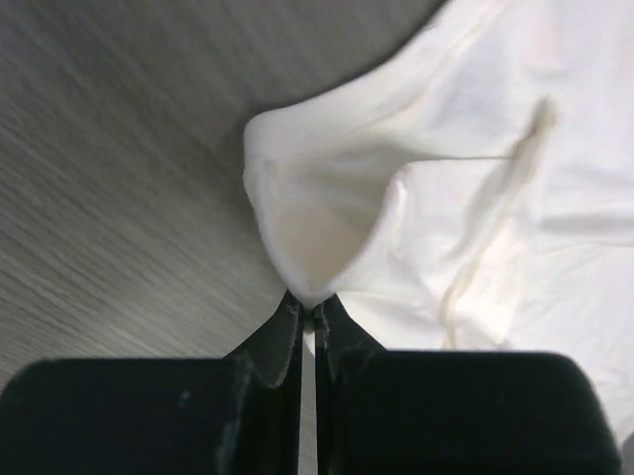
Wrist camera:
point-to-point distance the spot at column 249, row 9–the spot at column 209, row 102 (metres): 0.040
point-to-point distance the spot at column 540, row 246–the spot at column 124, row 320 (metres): 0.276
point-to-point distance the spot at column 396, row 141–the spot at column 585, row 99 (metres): 0.154
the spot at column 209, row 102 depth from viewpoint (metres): 0.167
